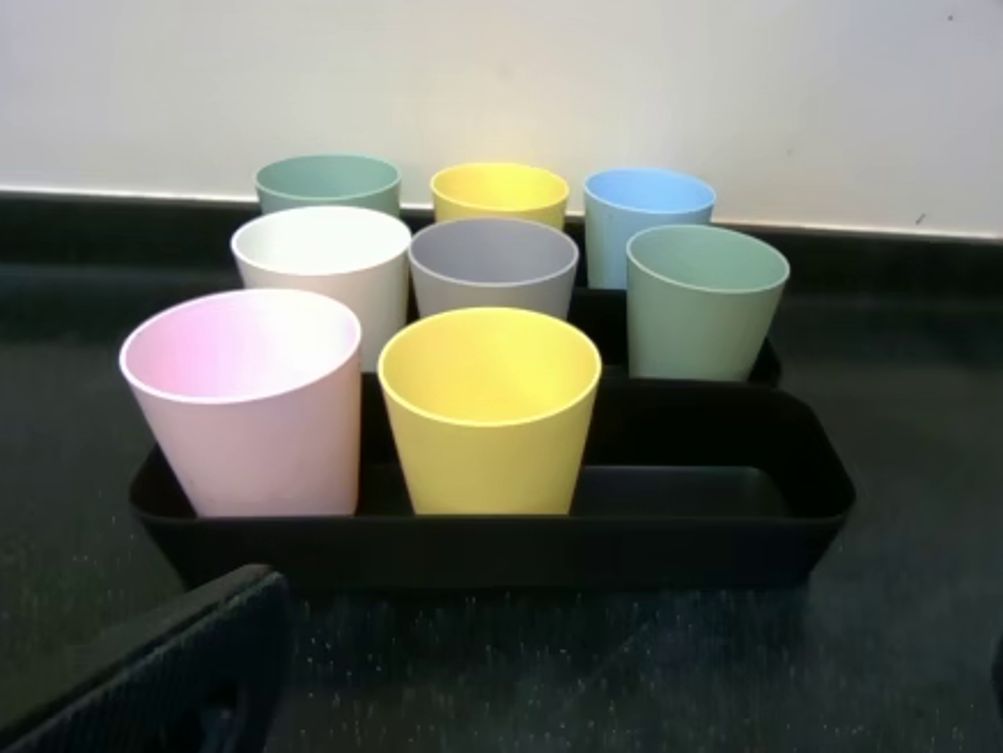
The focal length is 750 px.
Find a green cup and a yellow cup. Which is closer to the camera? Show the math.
Green cup: at (717, 308), depth ≈ 34.6 cm
Yellow cup: at (487, 370), depth ≈ 30.6 cm
Depths: 30.6 < 34.6
Closer to the camera: yellow cup
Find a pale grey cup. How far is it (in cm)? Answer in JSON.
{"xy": [487, 260], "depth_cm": 38.5}
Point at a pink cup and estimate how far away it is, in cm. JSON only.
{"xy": [242, 373], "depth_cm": 29.0}
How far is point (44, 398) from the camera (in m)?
0.373
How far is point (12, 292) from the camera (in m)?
0.463
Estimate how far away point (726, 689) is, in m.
0.262
